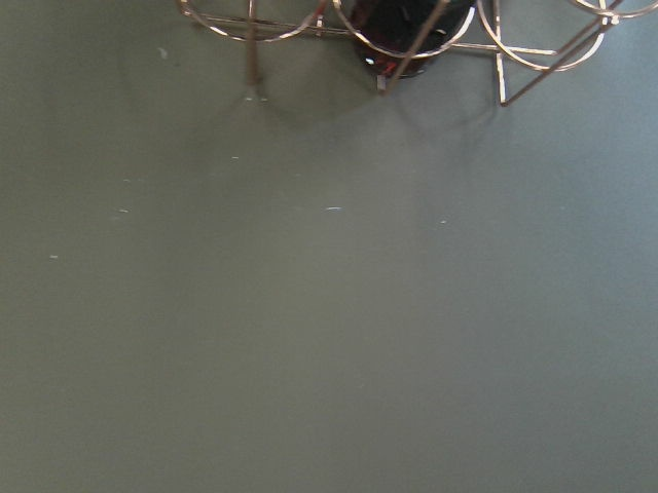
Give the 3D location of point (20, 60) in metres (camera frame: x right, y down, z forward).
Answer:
(-0.197, -0.120, 0.302)

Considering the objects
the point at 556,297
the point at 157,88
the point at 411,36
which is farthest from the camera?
the point at 556,297

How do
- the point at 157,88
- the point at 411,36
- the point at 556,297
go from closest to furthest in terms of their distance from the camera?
the point at 411,36 → the point at 157,88 → the point at 556,297

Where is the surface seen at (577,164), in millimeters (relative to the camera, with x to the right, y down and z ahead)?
(187, -63, 358)

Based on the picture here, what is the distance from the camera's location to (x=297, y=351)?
311 millimetres

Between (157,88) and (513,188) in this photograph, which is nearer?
(157,88)

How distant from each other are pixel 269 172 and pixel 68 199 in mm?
127

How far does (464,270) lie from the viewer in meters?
0.34

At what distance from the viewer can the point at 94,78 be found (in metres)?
0.31

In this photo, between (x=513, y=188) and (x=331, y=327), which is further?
(x=513, y=188)

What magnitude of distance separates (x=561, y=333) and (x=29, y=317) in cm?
35.3

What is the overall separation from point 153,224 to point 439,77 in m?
0.23

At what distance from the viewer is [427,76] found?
0.35m

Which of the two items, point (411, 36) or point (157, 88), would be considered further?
point (157, 88)

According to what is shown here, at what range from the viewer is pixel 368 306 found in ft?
1.06

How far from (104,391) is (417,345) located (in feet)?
0.66

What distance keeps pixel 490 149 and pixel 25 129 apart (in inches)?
12.32

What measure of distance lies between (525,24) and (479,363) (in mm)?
258

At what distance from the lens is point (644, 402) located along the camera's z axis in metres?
0.35

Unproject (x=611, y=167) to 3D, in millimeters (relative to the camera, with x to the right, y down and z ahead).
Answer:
(215, -61, 362)

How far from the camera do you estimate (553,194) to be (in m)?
0.35

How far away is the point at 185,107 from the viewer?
0.32 meters

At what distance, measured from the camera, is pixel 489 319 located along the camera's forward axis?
1.099ft
